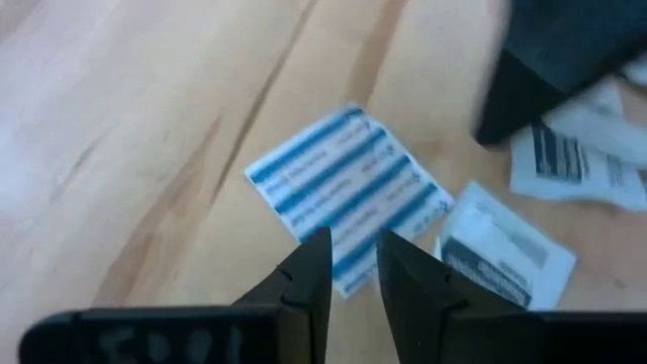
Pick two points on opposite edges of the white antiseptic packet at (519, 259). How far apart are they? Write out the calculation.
Actual span ≈ 5.2 cm
Endpoints: (449, 216), (564, 287)
Span in pixels = √((564 − 449)² + (287 − 216)²) = 135 px
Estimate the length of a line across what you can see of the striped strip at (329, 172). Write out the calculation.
Actual span ≈ 6.0 cm
Endpoints: (277, 212), (384, 131)
Span in pixels = √((384 − 277)² + (212 − 131)²) = 134 px
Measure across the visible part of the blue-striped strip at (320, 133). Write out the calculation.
Actual span ≈ 5.8 cm
Endpoints: (253, 180), (359, 108)
Span in pixels = √((359 − 253)² + (180 − 108)²) = 128 px
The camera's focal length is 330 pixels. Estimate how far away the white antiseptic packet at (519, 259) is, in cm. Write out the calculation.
Distance from the camera = focal length × actual span ÷ span in pixels = 330 × 5.2 ÷ 135 = 12.7 cm
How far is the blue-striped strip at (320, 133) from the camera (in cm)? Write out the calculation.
Distance from the camera = focal length × actual span ÷ span in pixels = 330 × 5.8 ÷ 128 = 15.0 cm
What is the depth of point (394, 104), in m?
0.154
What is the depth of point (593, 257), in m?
0.134
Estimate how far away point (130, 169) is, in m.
0.132
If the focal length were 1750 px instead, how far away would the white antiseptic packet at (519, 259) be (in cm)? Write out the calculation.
Distance from the camera = focal length × actual span ÷ span in pixels = 1750 × 5.2 ÷ 135 = 67.4 cm
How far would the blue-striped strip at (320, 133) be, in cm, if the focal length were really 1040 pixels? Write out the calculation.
Distance from the camera = focal length × actual span ÷ span in pixels = 1040 × 5.8 ÷ 128 = 47.1 cm
